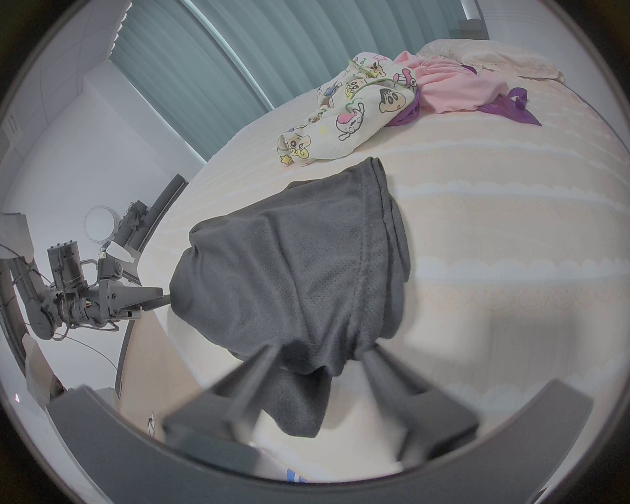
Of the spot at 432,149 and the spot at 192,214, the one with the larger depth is the spot at 192,214.
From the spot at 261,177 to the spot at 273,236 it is 20.3 centimetres.
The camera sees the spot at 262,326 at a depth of 13.8 centimetres.
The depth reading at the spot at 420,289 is 9.8 centimetres.
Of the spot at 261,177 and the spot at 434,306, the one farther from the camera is the spot at 261,177.
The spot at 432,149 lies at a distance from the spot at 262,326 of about 25.3 centimetres.
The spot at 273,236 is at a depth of 17.7 centimetres.
